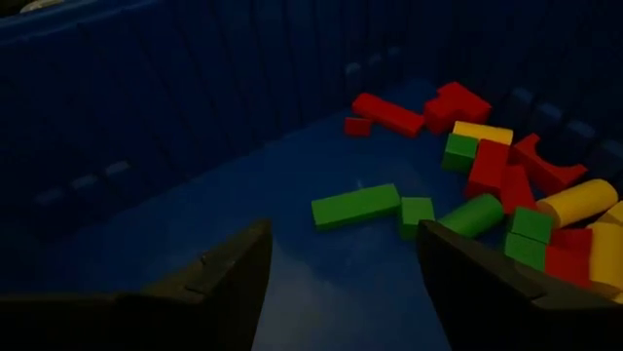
Q1. In a mirror-image copy of the picture, is the yellow block at [589, 198] farther right than the matt green block at [461, 145]?
A1. no

Q2. If a scanner moves across this frame left to right, which of the yellow block at [589, 198] or the matt green block at [461, 145] gets scanned earlier?
A2. the matt green block

